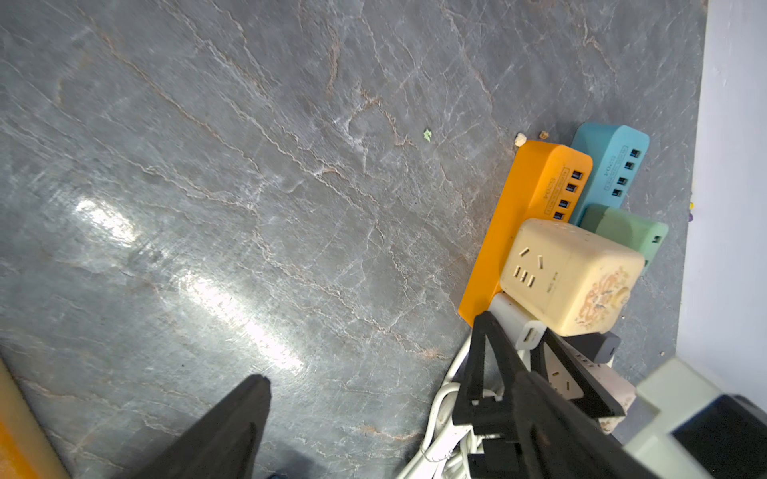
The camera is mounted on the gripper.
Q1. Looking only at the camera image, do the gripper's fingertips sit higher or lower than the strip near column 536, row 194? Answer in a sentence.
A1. The gripper's fingertips are lower in the camera image.

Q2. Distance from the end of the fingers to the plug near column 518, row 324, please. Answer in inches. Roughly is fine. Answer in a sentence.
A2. The distance from the fingertips to the plug near column 518, row 324 is 6 in.

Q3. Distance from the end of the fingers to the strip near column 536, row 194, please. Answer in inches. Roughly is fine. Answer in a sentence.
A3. The distance from the fingertips to the strip near column 536, row 194 is 7 in.

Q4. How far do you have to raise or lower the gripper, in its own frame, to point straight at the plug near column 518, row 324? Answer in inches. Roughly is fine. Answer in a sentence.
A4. The gripper's vertical error to the plug near column 518, row 324, expressed in its own frame, is 2 in down.

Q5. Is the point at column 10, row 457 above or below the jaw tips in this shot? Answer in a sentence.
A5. In the shot, the point at column 10, row 457 is below the jaw tips.

